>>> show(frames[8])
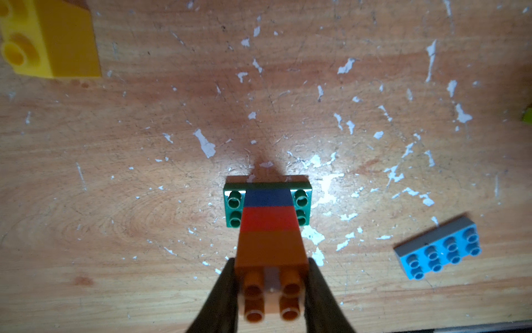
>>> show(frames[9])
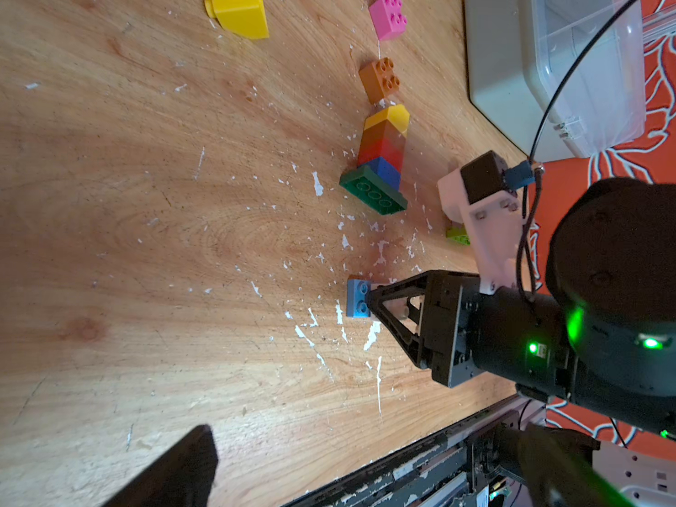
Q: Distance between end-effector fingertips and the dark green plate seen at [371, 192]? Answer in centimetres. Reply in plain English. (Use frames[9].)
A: The dark green plate seen at [371, 192] sits 22.0 centimetres from the gripper's fingertips.
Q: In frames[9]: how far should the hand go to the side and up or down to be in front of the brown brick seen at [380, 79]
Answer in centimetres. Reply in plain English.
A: In the wrist camera view, aligning the jaws with the brown brick seen at [380, 79] takes a move of 1.5 centimetres right and 10.5 centimetres up.
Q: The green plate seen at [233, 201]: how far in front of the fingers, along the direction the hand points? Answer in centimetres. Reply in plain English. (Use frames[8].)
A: The gripper's remaining advance to be level with the green plate seen at [233, 201] is 4.8 centimetres.
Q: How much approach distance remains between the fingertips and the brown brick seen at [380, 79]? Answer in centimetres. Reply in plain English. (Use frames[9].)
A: The gripper's remaining advance to be level with the brown brick seen at [380, 79] is 29.3 centimetres.
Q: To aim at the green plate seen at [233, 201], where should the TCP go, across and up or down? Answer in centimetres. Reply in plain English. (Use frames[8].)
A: Pointing the fingers straight at the green plate seen at [233, 201] calls for a shift of 2.6 centimetres left and 0.1 centimetres up.
